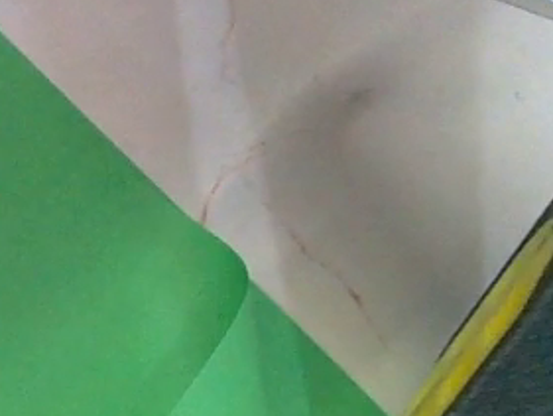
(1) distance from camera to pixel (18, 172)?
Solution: 132 mm.
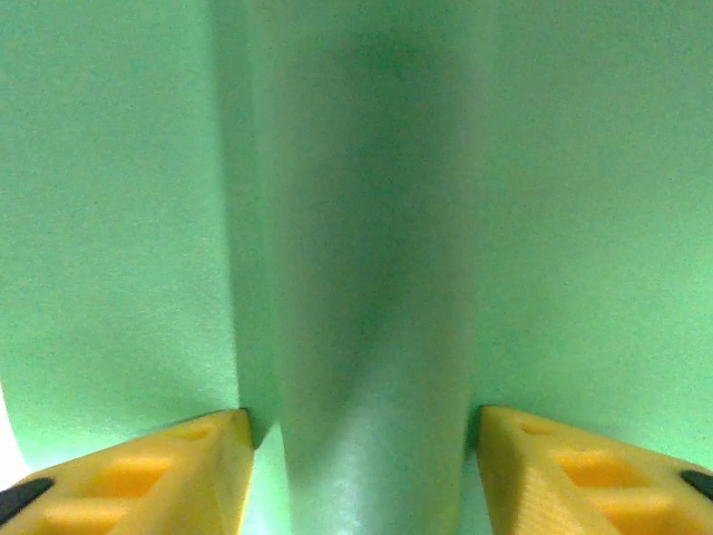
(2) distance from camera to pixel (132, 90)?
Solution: 70 mm.
